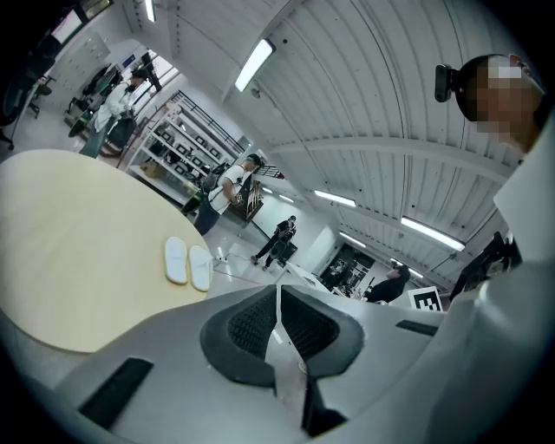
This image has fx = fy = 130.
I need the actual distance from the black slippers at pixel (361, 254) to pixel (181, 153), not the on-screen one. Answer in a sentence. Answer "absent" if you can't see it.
absent

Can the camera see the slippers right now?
Yes

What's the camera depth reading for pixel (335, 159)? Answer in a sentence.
The distance from the camera to pixel (335, 159) is 259 centimetres.

